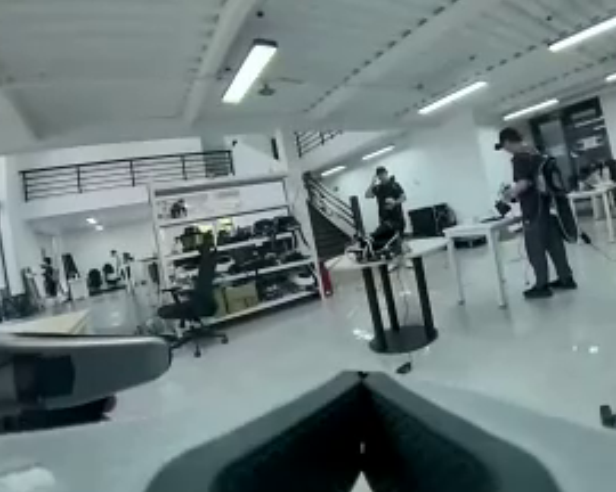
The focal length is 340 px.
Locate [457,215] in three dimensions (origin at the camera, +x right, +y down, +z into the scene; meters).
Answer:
(2.032, -0.396, 4.414)

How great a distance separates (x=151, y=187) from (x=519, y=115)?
509.0 cm

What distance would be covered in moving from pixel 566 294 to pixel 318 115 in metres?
3.764

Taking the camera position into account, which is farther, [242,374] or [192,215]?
[192,215]

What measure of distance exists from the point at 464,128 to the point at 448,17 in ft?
6.039

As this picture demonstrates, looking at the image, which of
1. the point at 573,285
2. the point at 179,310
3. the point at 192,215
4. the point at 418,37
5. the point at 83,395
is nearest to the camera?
the point at 83,395

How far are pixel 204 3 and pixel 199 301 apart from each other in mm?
2865

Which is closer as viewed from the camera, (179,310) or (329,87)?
(179,310)

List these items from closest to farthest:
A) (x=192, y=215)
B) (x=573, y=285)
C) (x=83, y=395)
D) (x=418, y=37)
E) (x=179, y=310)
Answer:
1. (x=83, y=395)
2. (x=573, y=285)
3. (x=418, y=37)
4. (x=179, y=310)
5. (x=192, y=215)

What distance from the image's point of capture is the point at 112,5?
2.026 meters

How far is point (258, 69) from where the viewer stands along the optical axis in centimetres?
279.5

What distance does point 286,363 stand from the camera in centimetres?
281.5

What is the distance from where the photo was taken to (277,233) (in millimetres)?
4578

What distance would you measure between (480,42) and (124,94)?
4.136 meters

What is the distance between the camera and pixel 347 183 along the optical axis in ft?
17.035

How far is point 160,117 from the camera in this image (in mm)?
4261

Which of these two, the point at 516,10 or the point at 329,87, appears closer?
the point at 516,10

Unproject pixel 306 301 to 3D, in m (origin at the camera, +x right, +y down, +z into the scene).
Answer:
(-0.023, 0.784, 4.874)

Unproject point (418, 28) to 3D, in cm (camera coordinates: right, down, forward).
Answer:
(107.2, -220.5, 295.2)

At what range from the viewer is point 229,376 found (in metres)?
2.757

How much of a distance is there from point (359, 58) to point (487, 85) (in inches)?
81.57

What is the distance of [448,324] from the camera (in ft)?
9.035

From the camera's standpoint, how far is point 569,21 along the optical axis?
9.320ft
